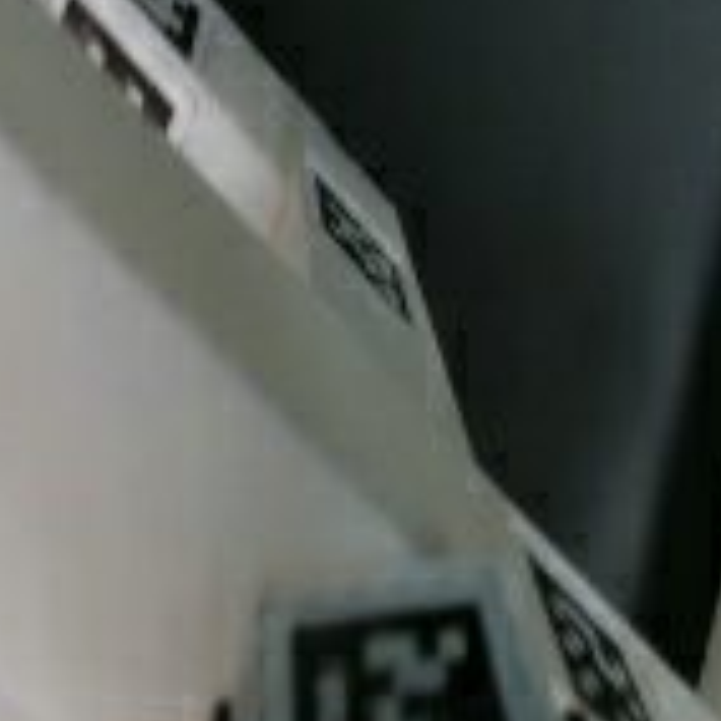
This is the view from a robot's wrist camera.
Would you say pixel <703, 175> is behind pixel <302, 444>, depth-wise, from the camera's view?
yes

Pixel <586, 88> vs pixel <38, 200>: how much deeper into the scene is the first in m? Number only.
0.105

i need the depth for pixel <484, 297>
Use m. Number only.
0.189

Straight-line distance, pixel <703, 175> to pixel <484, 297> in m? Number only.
0.052

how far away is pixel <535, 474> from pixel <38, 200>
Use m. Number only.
0.145

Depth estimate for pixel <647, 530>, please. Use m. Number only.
0.205

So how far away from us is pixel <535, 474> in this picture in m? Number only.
0.199

